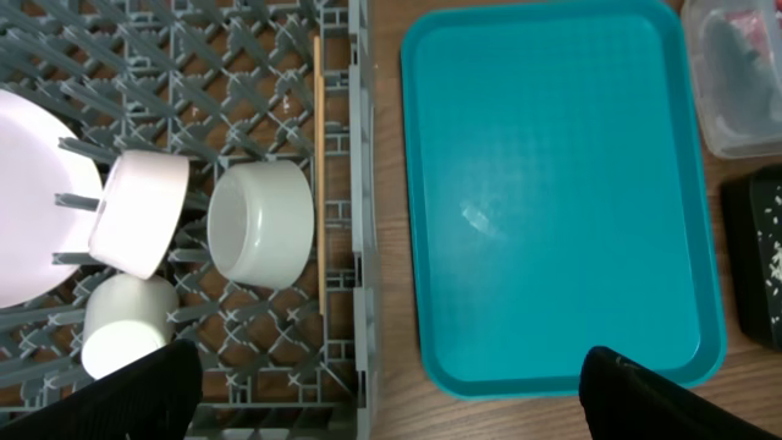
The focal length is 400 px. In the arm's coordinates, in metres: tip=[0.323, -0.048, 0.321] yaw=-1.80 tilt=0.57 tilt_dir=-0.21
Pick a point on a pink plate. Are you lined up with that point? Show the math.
Pink plate: at (44, 227)
Spot straight below the gripper: (395, 287)
Error right in the image ≈ -0.314 m
Error up in the image ≈ 0.054 m
Image right, in the arm's axes = (cos(yaw), sin(yaw)) = (cos(-1.80), sin(-1.80)) = (-0.227, -0.974)
Image up, in the arm's axes = (-sin(yaw), cos(yaw)) = (0.974, -0.227)
Move = error right × image right + error up × image up = -0.314 × (-0.227, -0.974) + 0.054 × (0.974, -0.227) = (0.124, 0.294) m
Goal = tip + move = (0.323, -0.048) + (0.124, 0.294) = (0.447, 0.246) m
Distance to move = √(0.124² + 0.294²) = 0.319 m
Lined up (within 0.02 m)? 0.319 ≥ 0.02, so no
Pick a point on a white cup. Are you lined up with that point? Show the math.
White cup: at (128, 330)
Spot straight below the gripper: (395, 287)
Error right in the image ≈ -0.208 m
Error up in the image ≈ -0.029 m
Image right, in the arm's axes = (cos(yaw), sin(yaw)) = (cos(-1.80), sin(-1.80)) = (-0.227, -0.974)
Image up, in the arm's axes = (-sin(yaw), cos(yaw)) = (0.974, -0.227)
Move = error right × image right + error up × image up = -0.208 × (-0.227, -0.974) + (-0.029) × (0.974, -0.227) = (0.019, 0.209) m
Goal = tip + move = (0.323, -0.048) + (0.019, 0.209) = (0.342, 0.161) m
Distance to move = √(0.019² + 0.209²) = 0.210 m
Lined up (within 0.02 m)? 0.210 ≥ 0.02, so no
